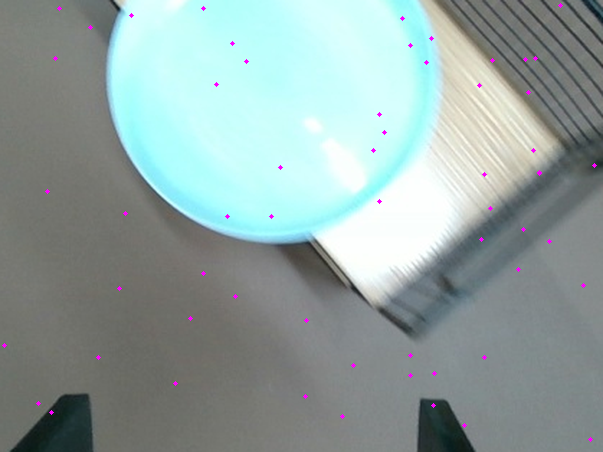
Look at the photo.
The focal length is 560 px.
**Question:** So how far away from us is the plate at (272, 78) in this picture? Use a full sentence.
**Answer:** In this image, the depth of the plate at (272, 78) is roughly 13.0 in.

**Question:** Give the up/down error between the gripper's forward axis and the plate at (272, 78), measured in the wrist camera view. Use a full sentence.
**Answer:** In the gripper frame, the vertical correction needed to align with the plate at (272, 78) is 4.6 in up.

